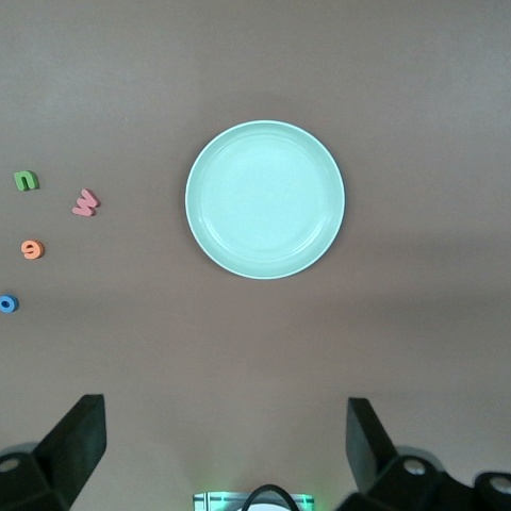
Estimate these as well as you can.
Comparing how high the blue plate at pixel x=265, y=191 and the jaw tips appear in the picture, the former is higher.
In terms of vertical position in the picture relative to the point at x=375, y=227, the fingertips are further down.
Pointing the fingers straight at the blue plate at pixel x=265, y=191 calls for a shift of 2.5cm right and 10.1cm up.
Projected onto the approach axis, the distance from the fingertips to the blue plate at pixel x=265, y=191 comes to 38.1cm.
